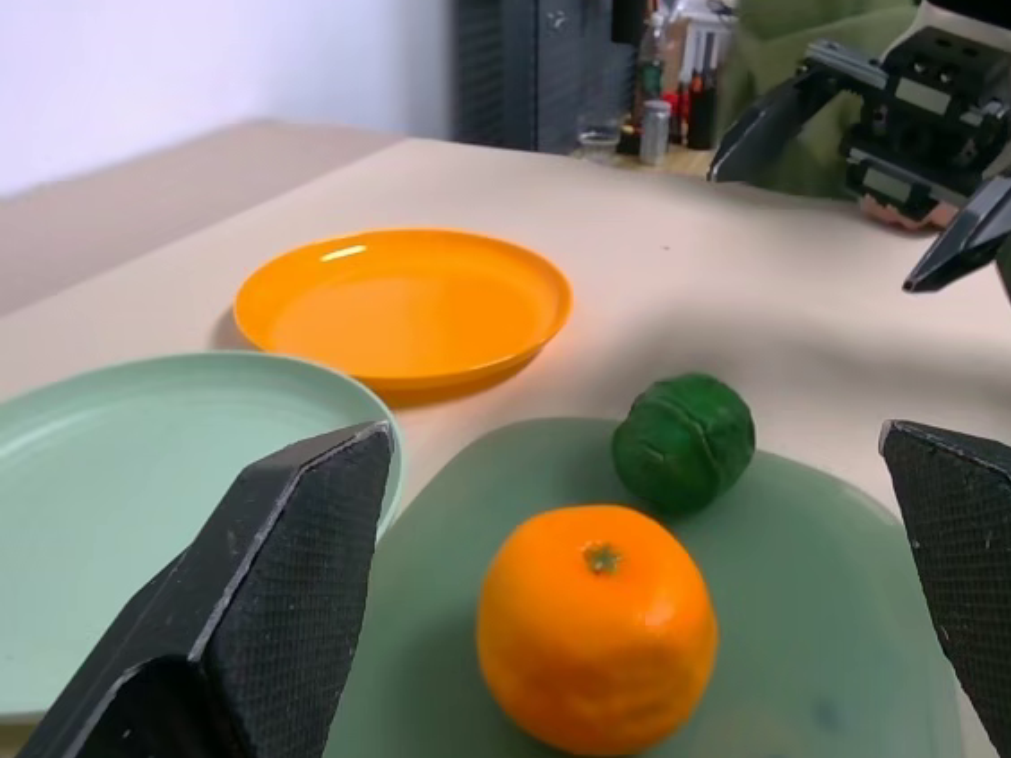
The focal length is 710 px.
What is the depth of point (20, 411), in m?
0.33
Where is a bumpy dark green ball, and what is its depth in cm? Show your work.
Pixel: (687, 436)
Edge pixels: (633, 493), (734, 391)
Apparent size = sqrt((734 - 633)^2 + (493 - 391)^2) = 144 px
Actual size ≈ 6.0 cm
Distance = focal length * actual size / apparent size = 710 * 6.0 / 144 = 29.6 cm
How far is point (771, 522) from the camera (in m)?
0.30
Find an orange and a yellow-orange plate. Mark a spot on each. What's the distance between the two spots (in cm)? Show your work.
Orange: pixel (596, 610), depth ≈ 19.1 cm
Yellow-orange plate: pixel (400, 309), depth ≈ 46.0 cm
Offset across the image ≈ 16.2 cm
Depth offset = 46.0 - 19.1 = 26.9 cm
Total distance = sqrt(offset across the image^2 + depth offset^2) = sqrt(16.2^2 + 26.9^2) = 31.4 cm
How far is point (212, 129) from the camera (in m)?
0.84
